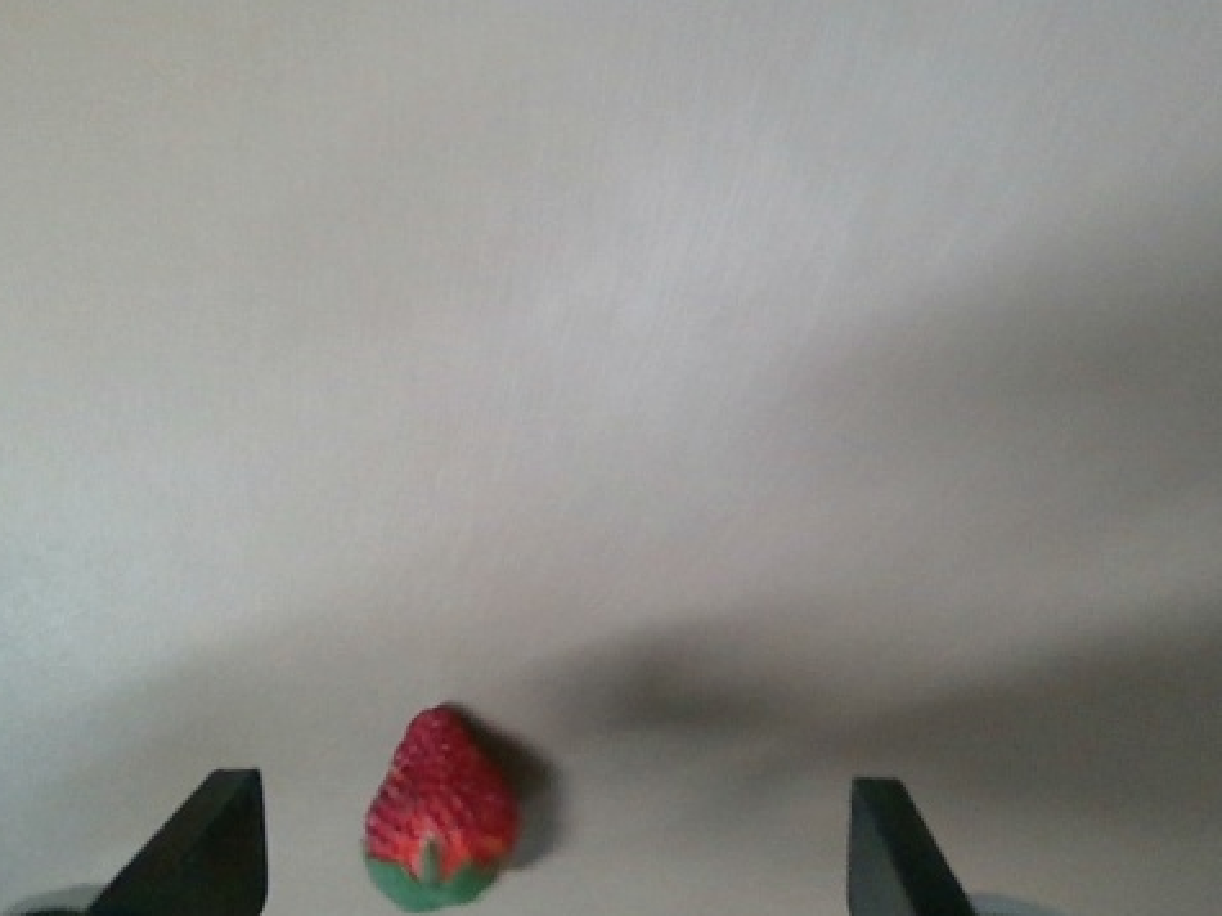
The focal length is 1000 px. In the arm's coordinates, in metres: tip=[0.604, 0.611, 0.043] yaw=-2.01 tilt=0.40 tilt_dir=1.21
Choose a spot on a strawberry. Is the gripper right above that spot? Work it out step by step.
Strawberry: pixel (438, 840)
Spot straight below the gripper: (666, 688)
Error right in the image ≈ -0.046 m
Error up in the image ≈ -0.035 m
Image right, in the arm's axes = (cos(yaw), sin(yaw)) = (cos(-2.01), sin(-2.01)) = (-0.425, -0.905)
Image up, in the arm's axes = (-sin(yaw), cos(yaw)) = (0.905, -0.425)
Move = error right · image right + error up · image up = -0.046 · (-0.425, -0.905) + (-0.035) · (0.905, -0.425) = (-0.012, 0.057) m
New position = tip + move = (0.604, 0.611) + (-0.012, 0.057) = (0.592, 0.668) m
Length of the move = √((-0.012)² + 0.057²) = 0.058 m
Lined up (within 0.02 m)? 0.058 ≥ 0.02, so no
